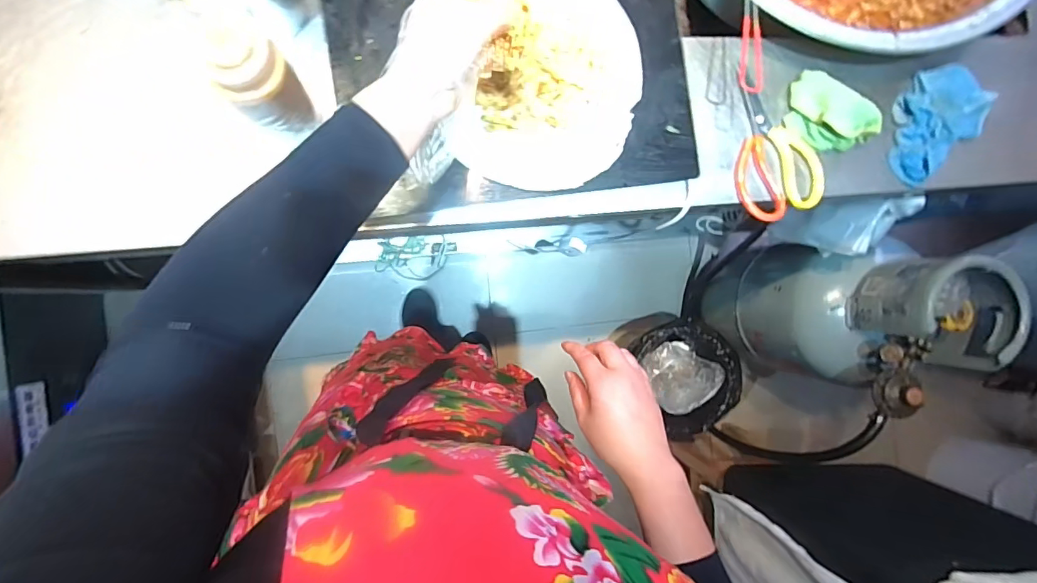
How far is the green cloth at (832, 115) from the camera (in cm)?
57.8
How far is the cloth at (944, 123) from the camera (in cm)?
60.2
